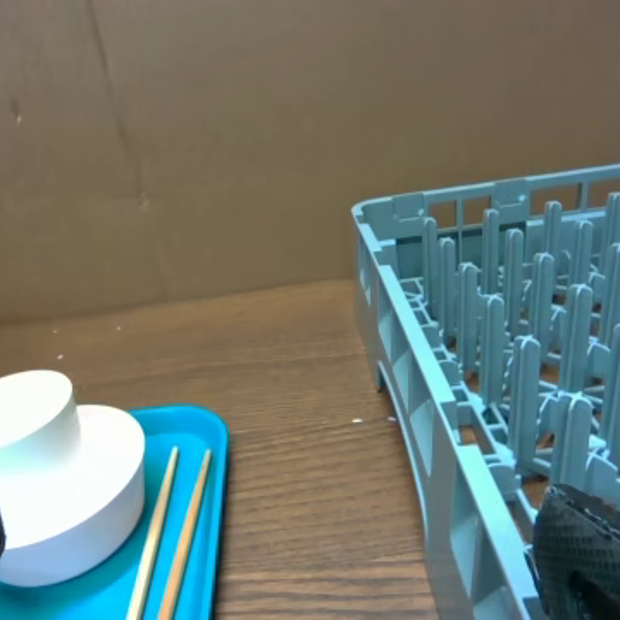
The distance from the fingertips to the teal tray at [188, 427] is 13 inches.
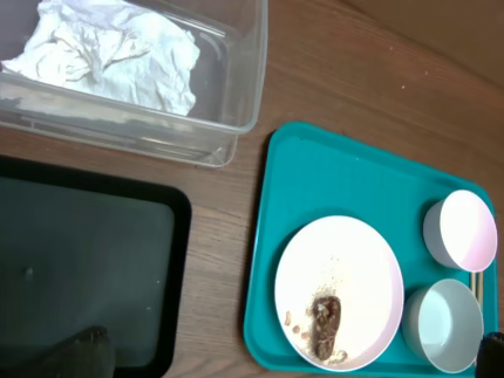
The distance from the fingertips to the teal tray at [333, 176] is 17 inches.
